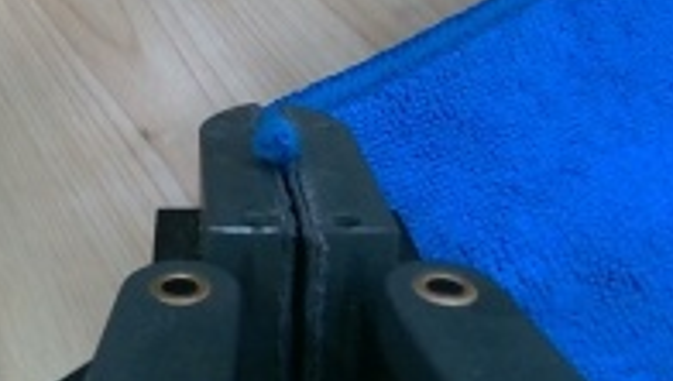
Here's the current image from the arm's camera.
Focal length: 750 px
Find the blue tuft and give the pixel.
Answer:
(272, 135)
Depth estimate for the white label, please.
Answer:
No white label in view, so I can't say.
